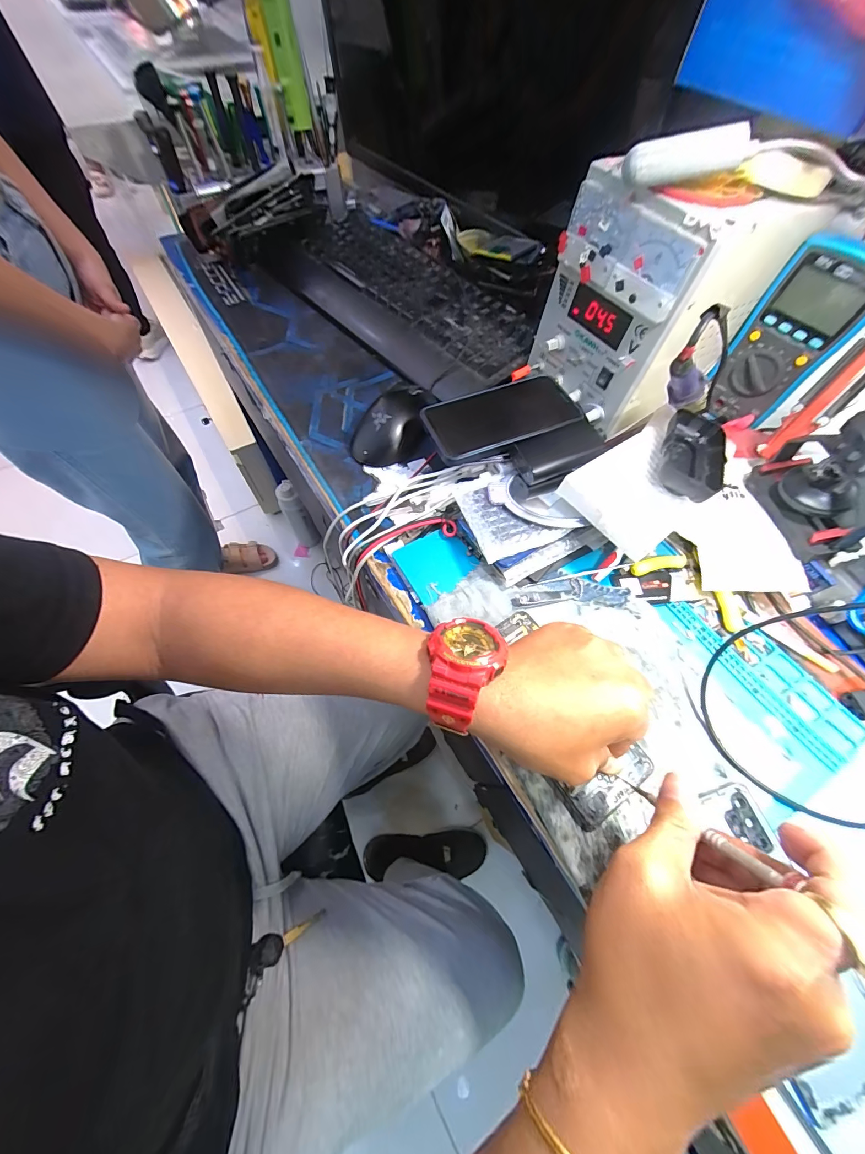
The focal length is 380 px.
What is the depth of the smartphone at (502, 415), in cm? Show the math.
Opposite edges: (432, 440), (568, 396)
Actual span across the view ~ 14.7 cm
Apparent span = sqrt((568 - 432)**2 + (440 - 396)**2) = 143 px
Distance from the camera = focal length * actual span / apparent span = 380 * 14.7 / 143 = 39.1 cm
